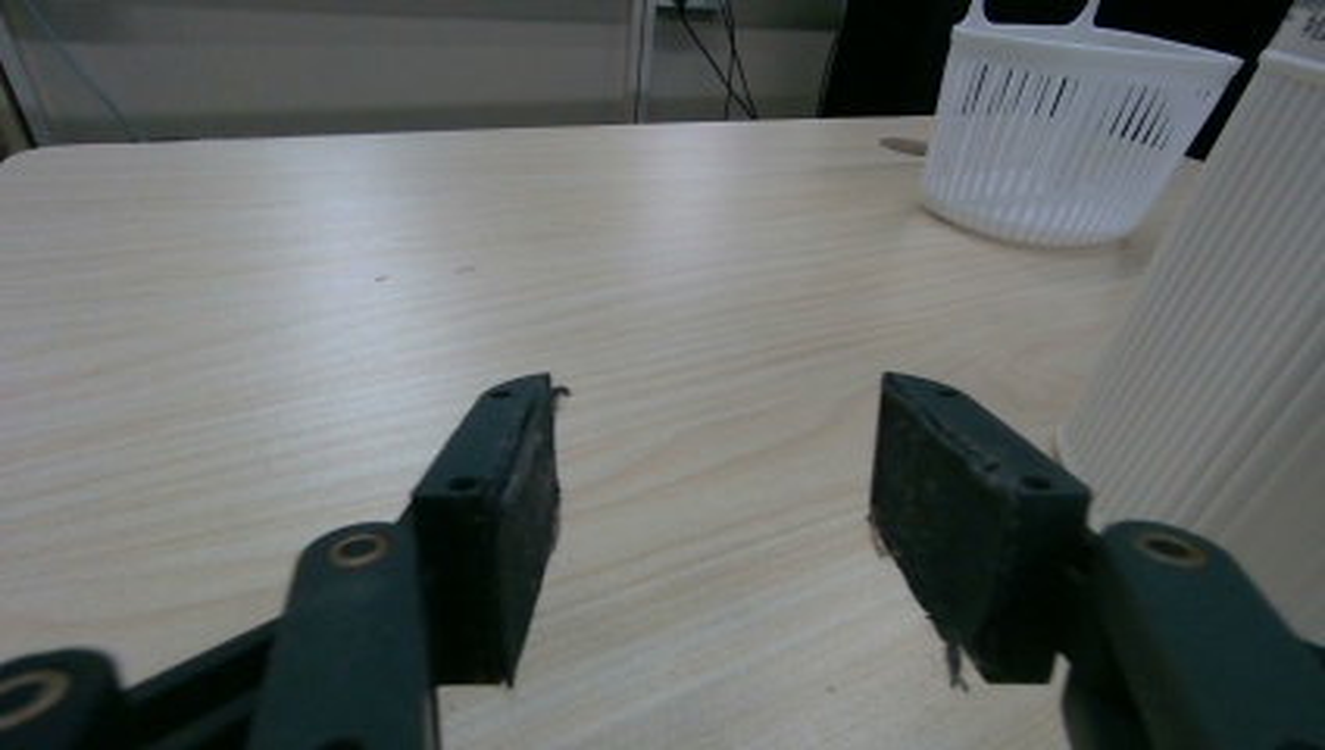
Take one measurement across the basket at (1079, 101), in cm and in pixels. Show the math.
Real size ≈ 12.3 cm
Opposite edges: (944, 78), (1170, 171)
Apparent size = √((1170 - 944)² + (171 - 78)²) = 244 px
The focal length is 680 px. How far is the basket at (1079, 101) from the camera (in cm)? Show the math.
Depth = focal length × real size / apparent size = 680 × 12.3 / 244 = 34.3 cm
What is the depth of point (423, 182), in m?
0.358
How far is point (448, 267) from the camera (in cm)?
28.1
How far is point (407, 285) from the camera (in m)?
0.264
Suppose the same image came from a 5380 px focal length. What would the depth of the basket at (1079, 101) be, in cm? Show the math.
Depth = focal length × real size / apparent size = 5380 × 12.3 / 244 = 271.2 cm
